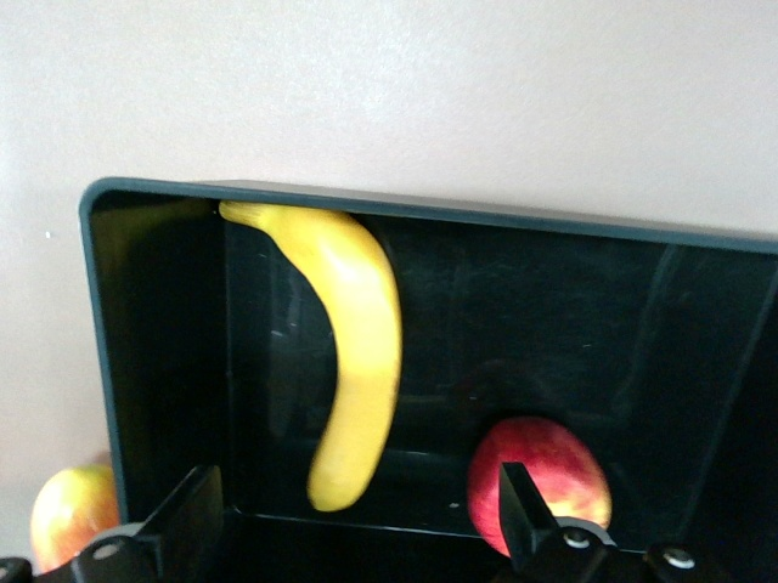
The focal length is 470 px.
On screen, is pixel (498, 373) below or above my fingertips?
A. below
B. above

B

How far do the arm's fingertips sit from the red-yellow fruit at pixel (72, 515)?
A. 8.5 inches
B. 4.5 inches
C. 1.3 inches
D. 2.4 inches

A

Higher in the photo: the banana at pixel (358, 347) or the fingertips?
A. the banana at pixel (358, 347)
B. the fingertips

A

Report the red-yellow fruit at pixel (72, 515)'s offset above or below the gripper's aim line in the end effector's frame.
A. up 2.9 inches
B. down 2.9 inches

B

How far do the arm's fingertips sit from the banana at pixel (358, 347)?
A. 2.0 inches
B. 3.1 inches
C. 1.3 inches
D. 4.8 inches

B

